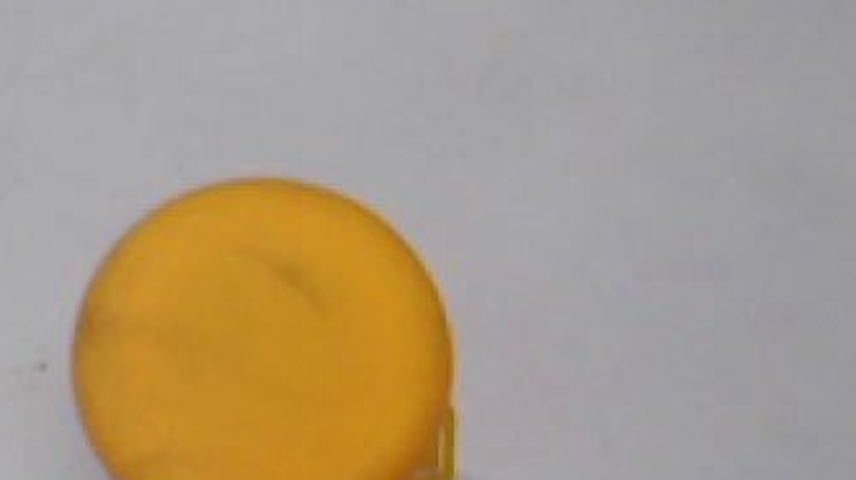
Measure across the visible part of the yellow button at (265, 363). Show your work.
Real size ≈ 3.7 cm
Edges: (80, 410), (445, 319)
Size in the image = √((445 - 80)² + (410 - 319)²) = 376 px
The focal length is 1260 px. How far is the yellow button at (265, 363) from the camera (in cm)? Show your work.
Distance = focal length · real size / size in the image = 1260 · 3.7 / 376 = 12.4 cm
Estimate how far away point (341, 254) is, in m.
0.128
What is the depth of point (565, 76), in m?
0.225
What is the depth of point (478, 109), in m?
0.221
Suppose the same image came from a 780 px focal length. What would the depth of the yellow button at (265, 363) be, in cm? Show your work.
Distance = focal length · real size / size in the image = 780 · 3.7 / 376 = 7.7 cm
